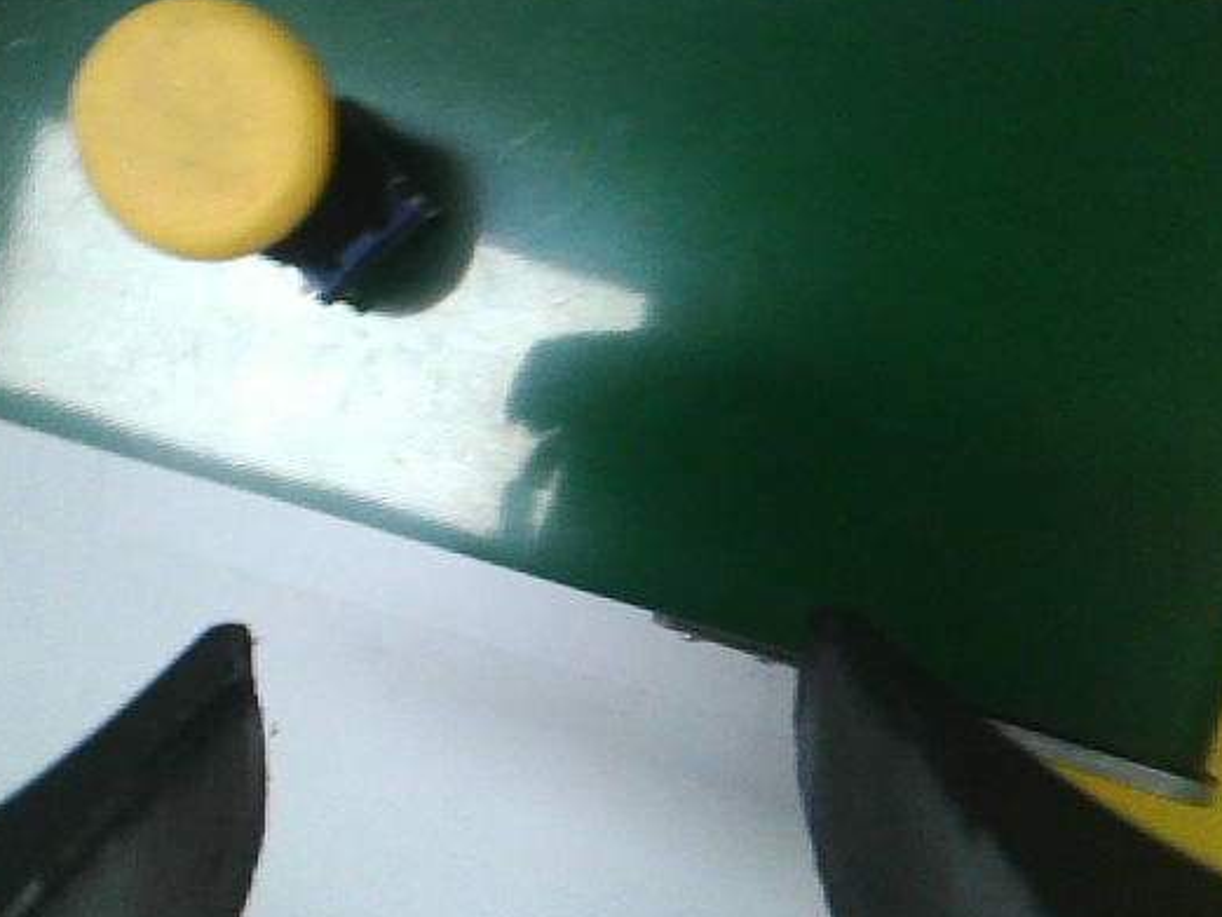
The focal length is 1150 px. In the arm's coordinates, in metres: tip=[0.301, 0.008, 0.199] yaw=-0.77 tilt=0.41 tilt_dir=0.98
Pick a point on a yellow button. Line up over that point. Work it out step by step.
Yellow button: at (200, 106)
Going straight down, the gripper lands at: (593, 571)
Gap right in the image ~ -0.032 m
Gap up in the image ~ 0.060 m
Image right, in the arm's axes = (cos(yaw), sin(yaw)) = (cos(-0.77), sin(-0.77)) = (0.718, -0.696)
Image up, in the arm's axes = (-sin(yaw), cos(yaw)) = (0.696, 0.718)
Move = gap right * image right + gap up * image up = -0.032 * (0.718, -0.696) + 0.060 * (0.696, 0.718) = (0.019, 0.065) m
Goal = tip + move = (0.301, 0.008) + (0.019, 0.065) = (0.320, 0.073) m
Distance to move = sqrt(0.019**2 + 0.065**2) = 0.068 m
Lined up before moving (within 0.02 m)? 0.068 >= 0.02, so no
